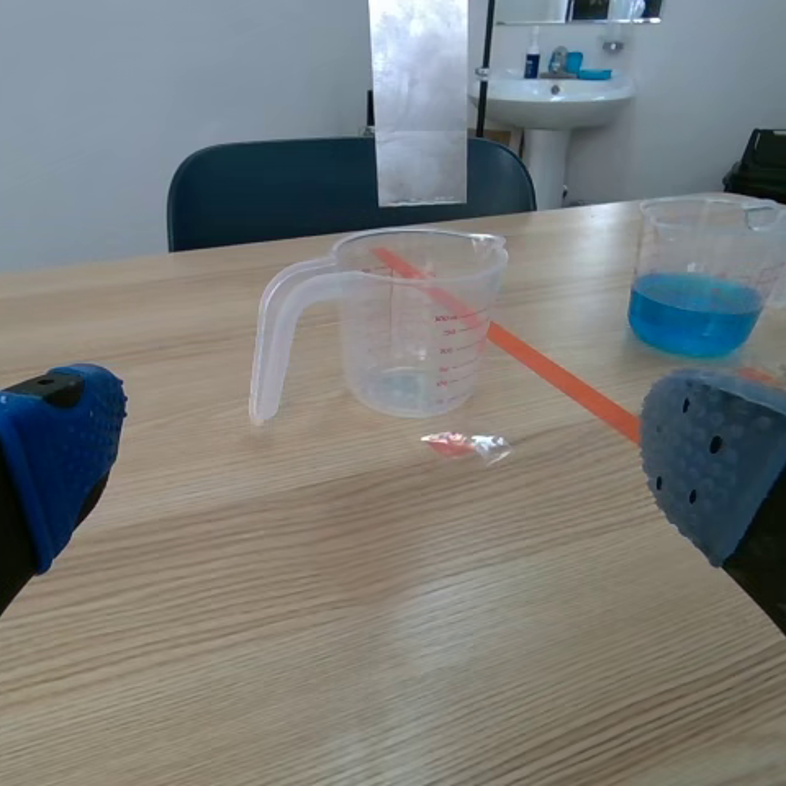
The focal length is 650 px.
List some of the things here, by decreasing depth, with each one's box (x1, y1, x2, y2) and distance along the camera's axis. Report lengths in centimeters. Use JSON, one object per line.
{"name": "soap bottle", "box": [524, 26, 540, 79], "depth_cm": 243.0}
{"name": "silver faucet", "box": [547, 46, 568, 75], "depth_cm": 242.2}
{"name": "white sink", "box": [486, 70, 635, 210], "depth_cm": 224.0}
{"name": "dark blue chair", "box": [167, 138, 535, 251], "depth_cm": 72.2}
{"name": "small foil wrapper", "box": [421, 432, 513, 467], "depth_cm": 33.4}
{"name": "clear plastic measuring cup", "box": [251, 228, 508, 424], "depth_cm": 30.9}

